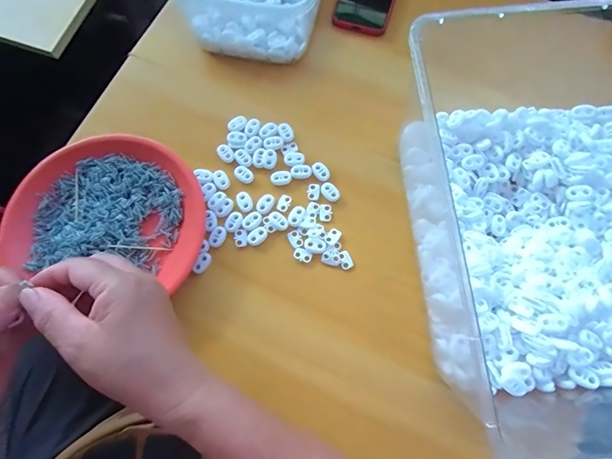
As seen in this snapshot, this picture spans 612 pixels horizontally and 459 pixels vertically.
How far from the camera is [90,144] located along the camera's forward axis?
363mm

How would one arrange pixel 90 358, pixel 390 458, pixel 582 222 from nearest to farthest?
pixel 90 358 < pixel 390 458 < pixel 582 222

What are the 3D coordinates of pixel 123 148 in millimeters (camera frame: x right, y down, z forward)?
(-194, -86, 365)

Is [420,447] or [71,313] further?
[420,447]

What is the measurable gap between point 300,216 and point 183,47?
11.34 inches

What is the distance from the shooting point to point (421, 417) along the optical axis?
1.001 ft

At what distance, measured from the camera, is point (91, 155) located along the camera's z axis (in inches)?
14.47

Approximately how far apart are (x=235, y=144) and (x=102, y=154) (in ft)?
0.461

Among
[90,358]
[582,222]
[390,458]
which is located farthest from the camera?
[582,222]

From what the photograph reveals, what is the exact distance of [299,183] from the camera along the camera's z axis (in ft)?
1.224

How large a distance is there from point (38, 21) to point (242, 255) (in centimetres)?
61.0

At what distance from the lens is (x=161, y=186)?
0.363 meters

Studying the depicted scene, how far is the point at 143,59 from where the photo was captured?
1.425 ft

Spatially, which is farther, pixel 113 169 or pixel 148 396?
pixel 113 169

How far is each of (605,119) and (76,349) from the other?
51.0 centimetres

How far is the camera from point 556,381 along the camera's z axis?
289 millimetres

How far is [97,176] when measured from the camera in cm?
36.6

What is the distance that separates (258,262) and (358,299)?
0.106m

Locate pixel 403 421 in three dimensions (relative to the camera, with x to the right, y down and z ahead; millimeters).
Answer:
(85, 170, 306)

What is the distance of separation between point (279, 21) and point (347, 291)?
315mm

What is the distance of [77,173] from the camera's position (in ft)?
1.196

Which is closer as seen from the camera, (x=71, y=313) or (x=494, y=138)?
(x=71, y=313)

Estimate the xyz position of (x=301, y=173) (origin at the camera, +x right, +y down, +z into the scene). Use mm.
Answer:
(-6, -60, 373)
